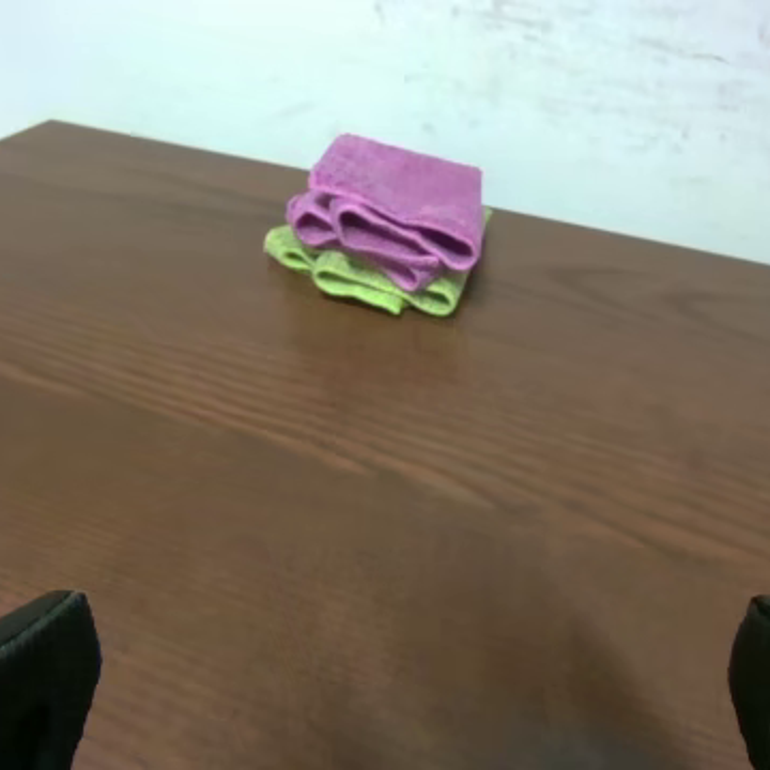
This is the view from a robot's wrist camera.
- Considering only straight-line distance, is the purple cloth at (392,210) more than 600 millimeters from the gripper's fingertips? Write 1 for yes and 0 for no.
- 0
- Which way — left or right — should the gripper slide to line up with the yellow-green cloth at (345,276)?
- Left
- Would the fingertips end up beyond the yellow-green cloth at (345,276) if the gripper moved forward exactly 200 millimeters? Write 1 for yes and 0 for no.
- 0
